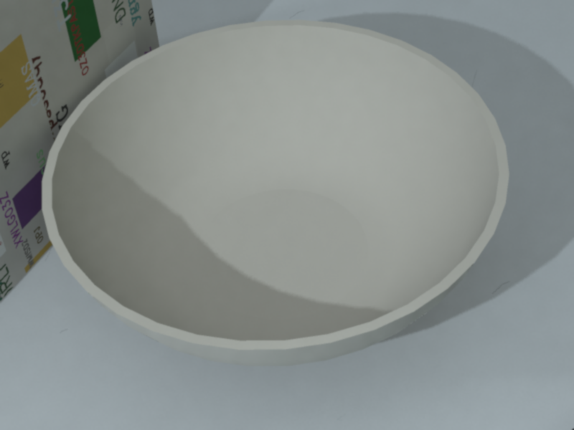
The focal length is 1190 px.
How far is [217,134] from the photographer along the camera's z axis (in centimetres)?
41.8

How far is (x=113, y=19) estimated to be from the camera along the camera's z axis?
393 mm

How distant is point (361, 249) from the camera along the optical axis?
0.39 metres

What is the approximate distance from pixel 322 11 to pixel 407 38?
3.9cm

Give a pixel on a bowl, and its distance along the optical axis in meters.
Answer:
[275, 190], 0.413 meters

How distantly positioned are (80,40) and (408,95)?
4.37 inches

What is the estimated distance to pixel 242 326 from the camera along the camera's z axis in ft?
1.22

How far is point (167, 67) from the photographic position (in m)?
0.41

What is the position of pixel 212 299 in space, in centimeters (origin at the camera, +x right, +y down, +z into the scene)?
(-2.4, 2.7, 38.1)

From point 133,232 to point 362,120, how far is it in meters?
0.09

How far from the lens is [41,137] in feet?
1.25

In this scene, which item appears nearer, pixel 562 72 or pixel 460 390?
pixel 460 390

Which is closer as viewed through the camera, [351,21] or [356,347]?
[356,347]

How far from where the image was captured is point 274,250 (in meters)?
0.39

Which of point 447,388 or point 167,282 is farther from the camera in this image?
point 167,282

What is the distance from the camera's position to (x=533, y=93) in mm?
446

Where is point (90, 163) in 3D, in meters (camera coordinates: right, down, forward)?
(-0.064, -0.017, 0.387)

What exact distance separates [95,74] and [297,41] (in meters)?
0.07
